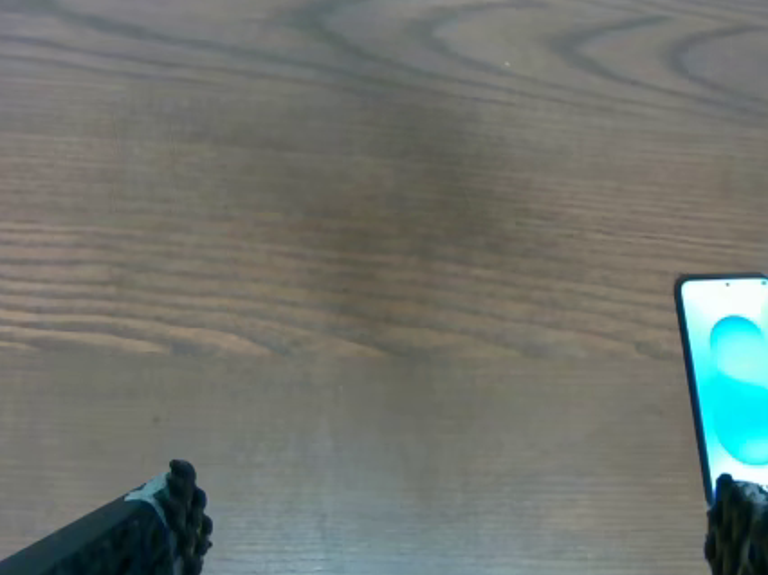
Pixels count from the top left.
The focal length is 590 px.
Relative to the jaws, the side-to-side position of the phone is 7.5 inches to the right.
